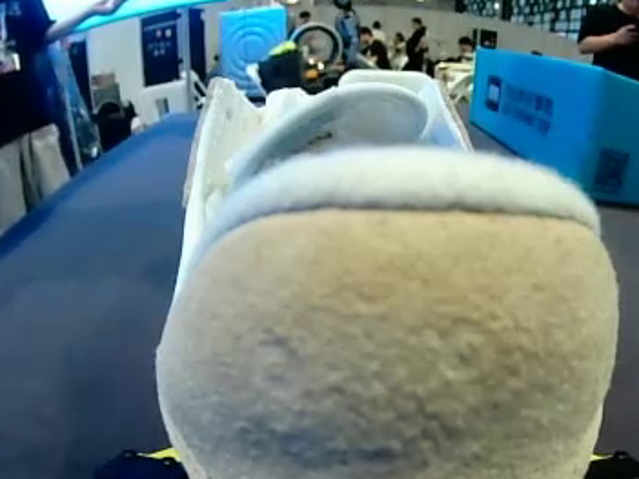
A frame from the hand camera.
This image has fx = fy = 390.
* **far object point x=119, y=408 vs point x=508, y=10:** Point x=508, y=10.
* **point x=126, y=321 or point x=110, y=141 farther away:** Point x=110, y=141.
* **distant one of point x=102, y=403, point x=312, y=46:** Point x=312, y=46.
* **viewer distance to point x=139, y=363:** 0.17 metres.
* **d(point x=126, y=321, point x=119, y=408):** 0.06 metres.
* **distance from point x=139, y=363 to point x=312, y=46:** 3.38 metres.
